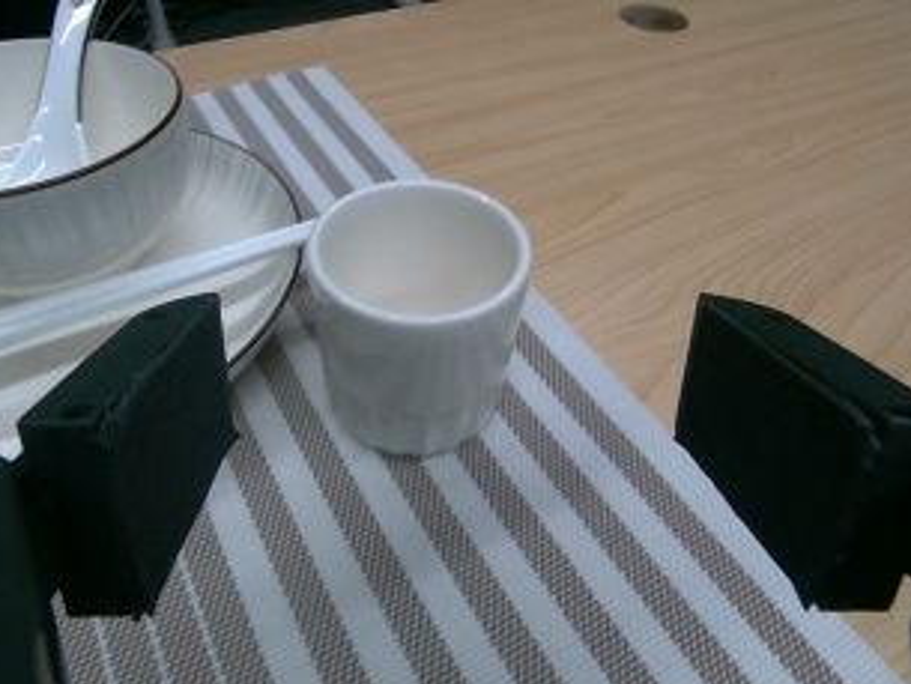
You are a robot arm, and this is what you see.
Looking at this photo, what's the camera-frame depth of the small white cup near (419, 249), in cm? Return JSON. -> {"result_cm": 22.1}
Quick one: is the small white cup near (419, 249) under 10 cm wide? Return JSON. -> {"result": true}
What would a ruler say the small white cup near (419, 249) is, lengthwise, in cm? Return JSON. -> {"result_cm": 8.9}
